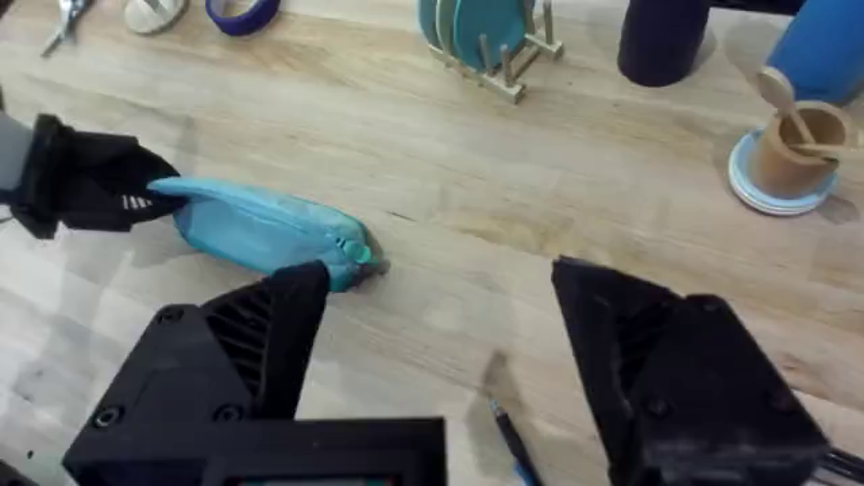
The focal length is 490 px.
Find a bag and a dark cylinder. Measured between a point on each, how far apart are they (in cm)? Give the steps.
Bag: at (250, 224), depth ≈ 47.2 cm
Dark cylinder: at (664, 22), depth ≈ 43.0 cm
Difference across the image ≈ 41.6 cm
Depth difference = 47.2 - 43.0 = 4.2 cm
Total distance = √(difference across the image² + depth difference²) = √(41.6² + 4.2²) = 41.8 cm
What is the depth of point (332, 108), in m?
0.582
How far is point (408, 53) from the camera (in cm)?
58.5
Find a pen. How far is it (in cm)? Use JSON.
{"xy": [517, 447], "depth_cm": 40.2}
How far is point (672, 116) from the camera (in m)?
0.481
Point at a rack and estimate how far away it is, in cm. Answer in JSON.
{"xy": [500, 76], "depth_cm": 52.6}
